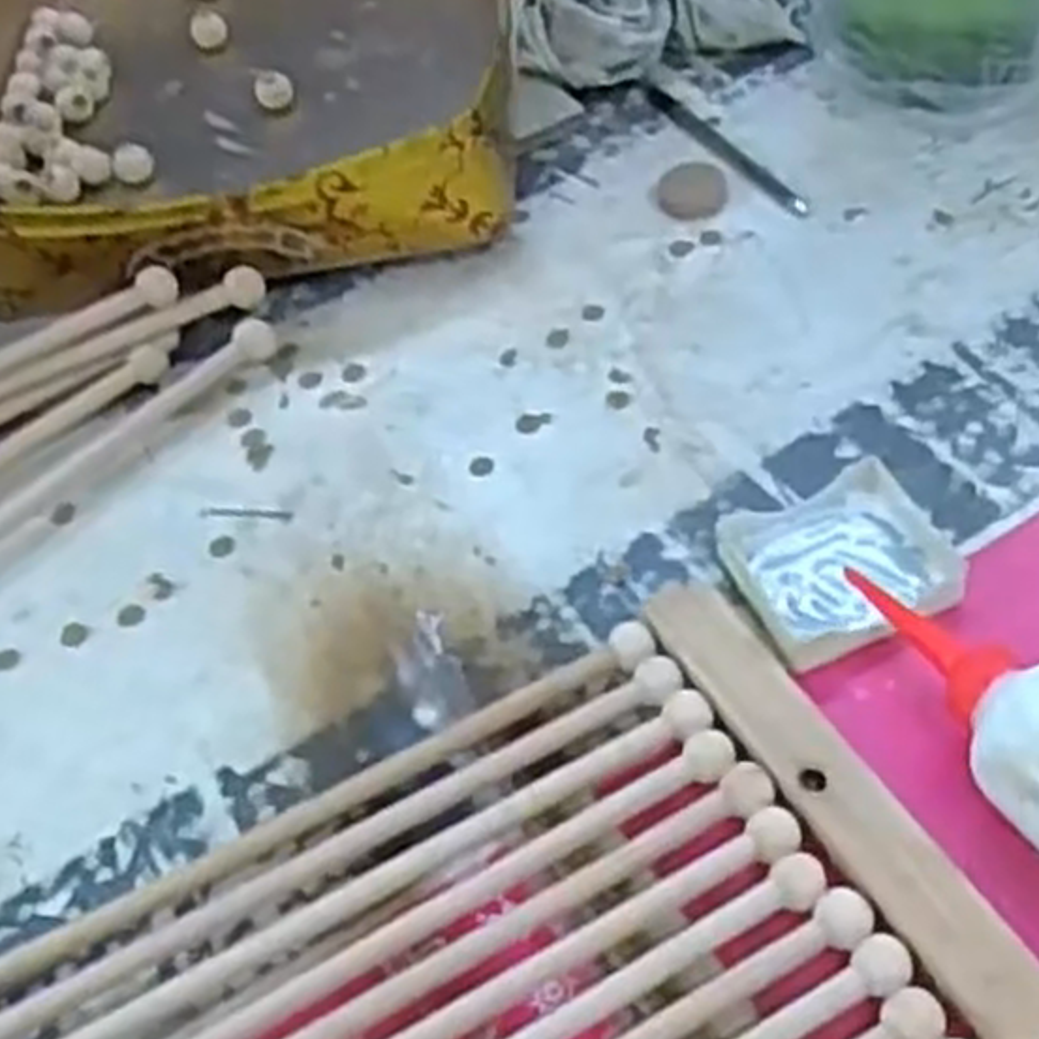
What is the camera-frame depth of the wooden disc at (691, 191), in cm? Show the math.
Opposite edges: (653, 191), (728, 191)
Actual size across the view ≈ 3.8 cm
Size in pixels = 728 - 653 = 75 px
Focal length ≈ 1430 px
Distance from the camera = focal length × actual size / size in pixels = 1430 × 3.8 / 75 = 72.5 cm
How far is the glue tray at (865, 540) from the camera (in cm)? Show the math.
Opposite edges: (745, 599), (930, 516)
Actual size across the view ≈ 8.0 cm
Size in pixels = √((930 - 745)² + (599 - 516)²) = 203 px
Distance from the camera = focal length × actual size / size in pixels = 1430 × 8.0 / 203 = 56.4 cm
